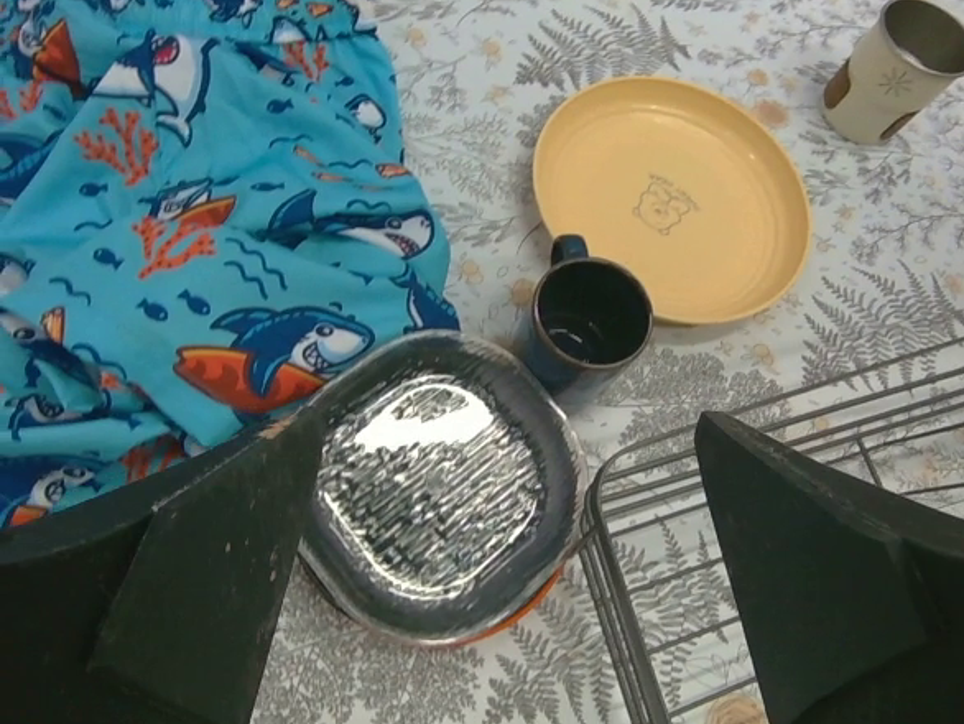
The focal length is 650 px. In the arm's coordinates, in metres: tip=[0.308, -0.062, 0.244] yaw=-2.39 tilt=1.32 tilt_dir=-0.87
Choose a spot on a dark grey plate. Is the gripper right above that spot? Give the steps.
Dark grey plate: at (431, 496)
Going straight down, the gripper lands at: (435, 546)
Offset right in the image ≈ -0.004 m
Offset up in the image ≈ 0.025 m
Image right, in the arm's axes = (cos(yaw), sin(yaw)) = (cos(-2.39), sin(-2.39)) = (-0.731, -0.683)
Image up, in the arm's axes = (-sin(yaw), cos(yaw)) = (0.683, -0.731)
Move = offset right × image right + offset up × image up = -0.004 × (-0.731, -0.683) + 0.025 × (0.683, -0.731) = (0.020, -0.016) m
Goal = tip + move = (0.308, -0.062) + (0.020, -0.016) = (0.328, -0.078) m
Length of the move = √(0.020² + (-0.016)²) = 0.026 m
Lined up (within 0.02 m)? 0.026 ≥ 0.02, so no
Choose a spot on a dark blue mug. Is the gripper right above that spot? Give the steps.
Dark blue mug: at (586, 316)
Going straight down, the gripper lands at: (435, 546)
Offset right in the image ≈ 0.080 m
Offset up in the image ≈ 0.132 m
Image right, in the arm's axes = (cos(yaw), sin(yaw)) = (cos(-2.39), sin(-2.39)) = (-0.731, -0.683)
Image up, in the arm's axes = (-sin(yaw), cos(yaw)) = (0.683, -0.731)
Move = offset right × image right + offset up × image up = 0.080 × (-0.731, -0.683) + 0.132 × (0.683, -0.731) = (0.032, -0.151) m
Goal = tip + move = (0.308, -0.062) + (0.032, -0.151) = (0.340, -0.213) m
Length of the move = √(0.032² + (-0.151)²) = 0.154 m
Lined up (within 0.02 m)? 0.154 ≥ 0.02, so no
